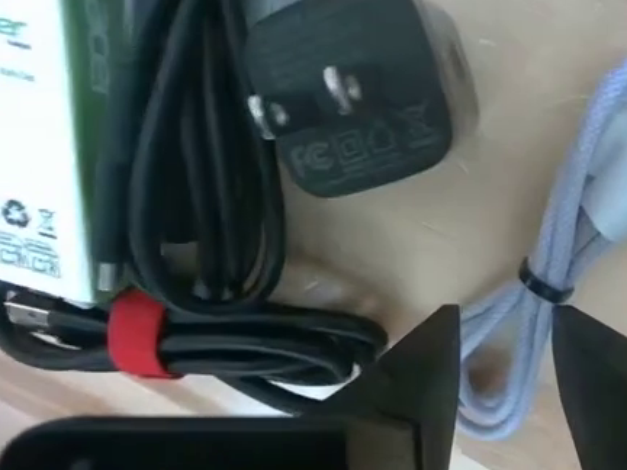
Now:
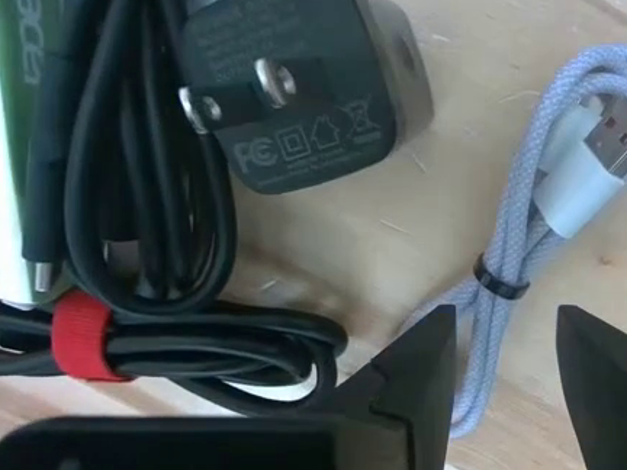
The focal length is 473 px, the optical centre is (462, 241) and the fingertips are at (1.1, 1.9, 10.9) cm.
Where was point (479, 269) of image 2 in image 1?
[524, 272]
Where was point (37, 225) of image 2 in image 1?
[103, 227]
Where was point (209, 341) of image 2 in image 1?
[257, 341]
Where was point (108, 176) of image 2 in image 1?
[170, 180]
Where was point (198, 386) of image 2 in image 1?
[243, 385]
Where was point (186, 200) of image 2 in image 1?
[239, 203]
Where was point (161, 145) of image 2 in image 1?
[219, 150]
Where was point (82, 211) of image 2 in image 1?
[145, 213]
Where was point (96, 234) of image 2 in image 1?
[157, 236]
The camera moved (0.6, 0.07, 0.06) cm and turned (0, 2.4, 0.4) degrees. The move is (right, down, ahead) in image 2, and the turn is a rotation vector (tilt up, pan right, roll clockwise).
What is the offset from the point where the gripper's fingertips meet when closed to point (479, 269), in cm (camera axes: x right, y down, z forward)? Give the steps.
Same point in image 1: (524, 272)
Lens distortion: small
With the camera's turn undone = (524, 272) rotated by (0, -2.4, -0.4) degrees = (504, 271)
Disparity in x = 504 - 479 = 25 px
Pixels from centre = 504 - 462 = 42 px
Depth = (focal length · move right - pixels from centre · move ahead) / disparity = (473 · 0.6 - 42 · 0.06) / 25 = (283.8 - 2.52) / 25 = 281.28 / 25 = 11.3 cm
Right of the camera = (x - centre x) · depth / focal length = (479 - 462) · 11.3 / 473 = 0.4 cm
Down from the camera = (y - centre y) · depth / focal length = (269 - 241) · 11.3 / 473 = 0.7 cm
From the fingertips = (right, down, depth) - fingertips = (0.4, 0.7, 11.3) - (1.1, 1.9, 10.9) = (-0.7, -1.2, 0.4) cm
Would closing now pinch that exact spot? maybe
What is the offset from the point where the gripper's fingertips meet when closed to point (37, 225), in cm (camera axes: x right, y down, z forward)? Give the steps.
Same point in image 1: (103, 227)
Lens distortion: small
With the camera's turn undone = (103, 227) rotated by (0, -2.4, -0.4) degrees = (71, 229)
Disparity in x = 71 - 37 = 34 px
Pixels from centre = 71 - 462 = -391 px
Depth = (focal length · move right - pixels from centre · move ahead) / disparity = (473 · 0.6 - (-391) · 0.06) / 34 = (283.8 - (-23.46)) / 34 = 307.26 / 34 = 9.0 cm
Right of the camera ≈ -8.2 cm
Down from the camera ≈ -0.3 cm
From the fingertips = (right, down, depth) - fingertips = (-8.2, -0.3, 9.0) - (1.1, 1.9, 10.9) = (-9.3, -2.2, -1.9) cm
Would closing now pinch that exact spot? no
